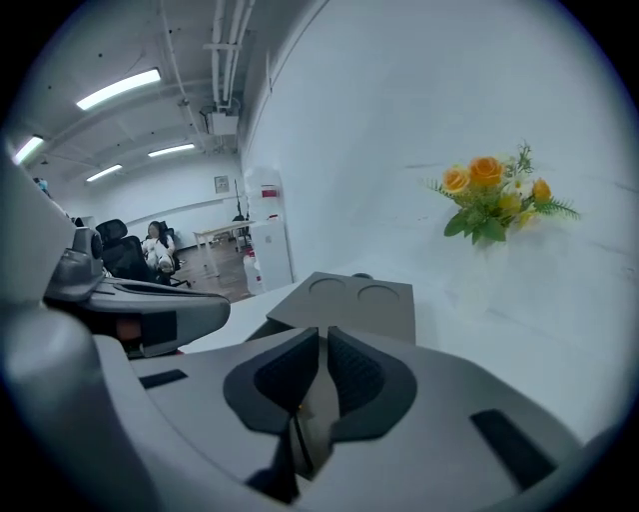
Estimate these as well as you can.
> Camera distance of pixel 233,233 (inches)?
Approx. 154.4 inches.
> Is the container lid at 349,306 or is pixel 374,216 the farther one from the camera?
Pixel 374,216.
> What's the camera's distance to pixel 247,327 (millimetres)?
Approx. 274 millimetres.
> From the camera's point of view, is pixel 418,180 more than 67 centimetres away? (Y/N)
N.
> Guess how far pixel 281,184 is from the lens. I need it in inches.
Approx. 45.4 inches.
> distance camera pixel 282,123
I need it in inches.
Approx. 35.0 inches.
